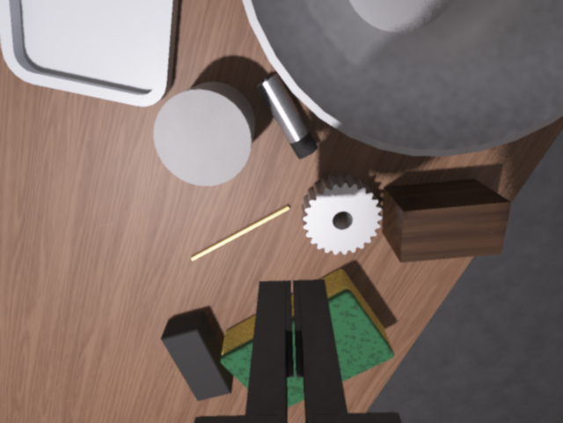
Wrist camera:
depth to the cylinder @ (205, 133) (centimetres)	17.8
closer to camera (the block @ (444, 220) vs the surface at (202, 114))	surface at (202, 114)
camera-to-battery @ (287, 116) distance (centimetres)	20.7
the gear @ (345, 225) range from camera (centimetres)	23.7
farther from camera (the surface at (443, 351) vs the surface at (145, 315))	surface at (443, 351)
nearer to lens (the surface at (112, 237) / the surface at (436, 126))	surface at (436, 126)
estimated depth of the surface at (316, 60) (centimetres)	18.1
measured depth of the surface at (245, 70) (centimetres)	21.0
